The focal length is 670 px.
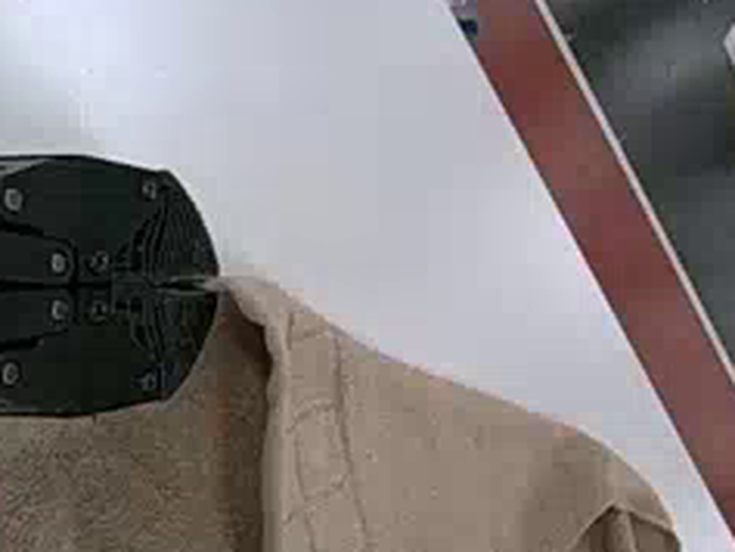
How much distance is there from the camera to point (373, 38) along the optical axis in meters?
0.41

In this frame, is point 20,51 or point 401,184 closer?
point 20,51

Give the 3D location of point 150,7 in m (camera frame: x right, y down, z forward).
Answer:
(-0.094, -0.117, 0.305)

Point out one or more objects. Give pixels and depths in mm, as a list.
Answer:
- towel (451,488): 315 mm

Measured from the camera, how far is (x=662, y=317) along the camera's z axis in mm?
2675

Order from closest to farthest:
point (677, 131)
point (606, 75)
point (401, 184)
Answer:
point (401, 184), point (606, 75), point (677, 131)

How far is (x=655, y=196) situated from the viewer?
3117 millimetres

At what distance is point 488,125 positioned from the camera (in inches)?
18.42

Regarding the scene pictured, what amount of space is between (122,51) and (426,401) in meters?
0.20

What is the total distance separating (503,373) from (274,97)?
0.20 m

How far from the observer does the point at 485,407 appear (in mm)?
346

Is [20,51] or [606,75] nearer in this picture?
[20,51]

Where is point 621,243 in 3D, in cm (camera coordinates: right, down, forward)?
(102.7, -13.2, 261.9)

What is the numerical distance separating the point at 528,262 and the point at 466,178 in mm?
73

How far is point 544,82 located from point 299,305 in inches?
99.40

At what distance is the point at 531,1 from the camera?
2.76 m

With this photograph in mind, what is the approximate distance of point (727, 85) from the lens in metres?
5.24

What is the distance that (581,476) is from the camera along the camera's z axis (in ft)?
1.18
